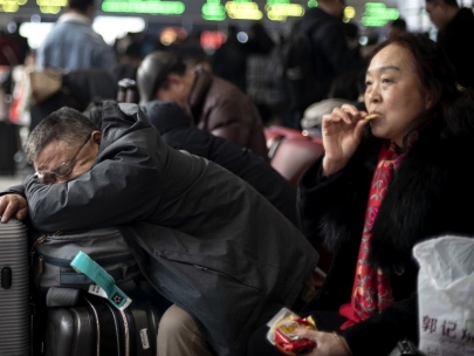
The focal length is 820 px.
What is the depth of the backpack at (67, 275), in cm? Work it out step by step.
Edge pixels: (33, 277), (138, 267)
True size ~ 33.1 cm
Size in the image = sqrt((138 - 33)**2 + (277 - 267)**2) = 105 px
Distance = focal length * true size / size in the image = 820 * 33.1 / 105 = 258.5 cm
